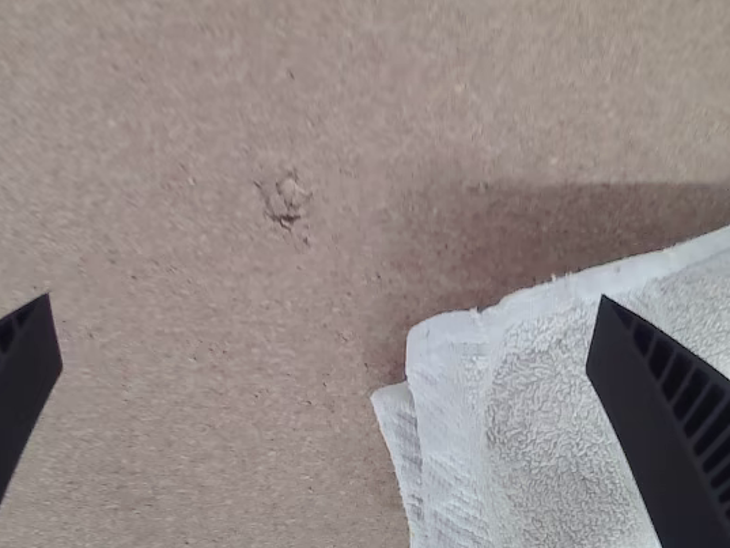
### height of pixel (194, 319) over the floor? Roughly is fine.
0 cm

